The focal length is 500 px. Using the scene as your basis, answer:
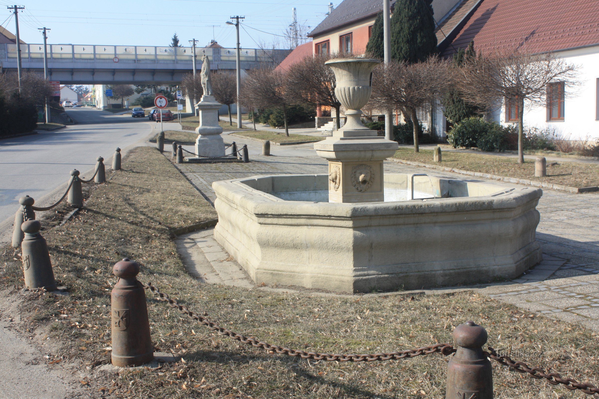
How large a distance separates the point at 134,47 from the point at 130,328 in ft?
189

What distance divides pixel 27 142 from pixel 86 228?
26.8 meters

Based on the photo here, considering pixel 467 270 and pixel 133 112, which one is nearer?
pixel 467 270

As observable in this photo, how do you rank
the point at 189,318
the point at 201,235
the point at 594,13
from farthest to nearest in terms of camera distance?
the point at 594,13
the point at 201,235
the point at 189,318

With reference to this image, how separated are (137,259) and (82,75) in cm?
5661

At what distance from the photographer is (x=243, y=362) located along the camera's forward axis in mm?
3566

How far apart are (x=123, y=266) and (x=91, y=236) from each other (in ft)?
14.1

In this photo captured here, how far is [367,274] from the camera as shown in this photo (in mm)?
5512

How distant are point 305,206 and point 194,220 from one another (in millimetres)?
4532

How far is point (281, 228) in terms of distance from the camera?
5.82 meters

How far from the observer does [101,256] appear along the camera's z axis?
649 centimetres

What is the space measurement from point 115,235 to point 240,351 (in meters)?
4.70

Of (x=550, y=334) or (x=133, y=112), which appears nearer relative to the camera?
(x=550, y=334)

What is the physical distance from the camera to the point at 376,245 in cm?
553

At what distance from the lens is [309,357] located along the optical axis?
3.08 meters

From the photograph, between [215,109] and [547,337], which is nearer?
[547,337]

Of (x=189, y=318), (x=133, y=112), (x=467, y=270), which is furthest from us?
(x=133, y=112)

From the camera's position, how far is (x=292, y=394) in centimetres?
317

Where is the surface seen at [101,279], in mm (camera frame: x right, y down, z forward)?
(-2164, 874, 5508)

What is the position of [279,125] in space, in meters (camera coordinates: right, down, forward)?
(-1.76, -6.51, 44.53)

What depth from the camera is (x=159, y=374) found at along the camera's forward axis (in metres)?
3.35

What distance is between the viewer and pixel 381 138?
742 cm

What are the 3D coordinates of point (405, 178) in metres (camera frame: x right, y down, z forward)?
(1.95, -0.39, 9.29)
